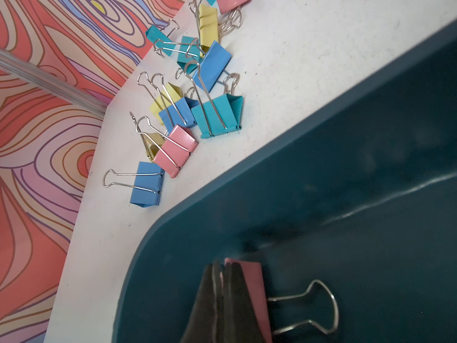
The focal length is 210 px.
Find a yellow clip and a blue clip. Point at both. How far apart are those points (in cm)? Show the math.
Yellow clip: at (207, 19), depth: about 27.4 cm
Blue clip: at (217, 56), depth: about 24.6 cm
Offset across the image: about 6.0 cm
Depth offset = 27.4 - 24.6 = 2.8 cm
Distance = sqrt(offset across the image^2 + depth offset^2) = sqrt(6.0^2 + 2.8^2) = 6.6 cm
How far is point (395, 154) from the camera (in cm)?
8.2
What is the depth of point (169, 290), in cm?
13.7
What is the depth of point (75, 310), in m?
0.320
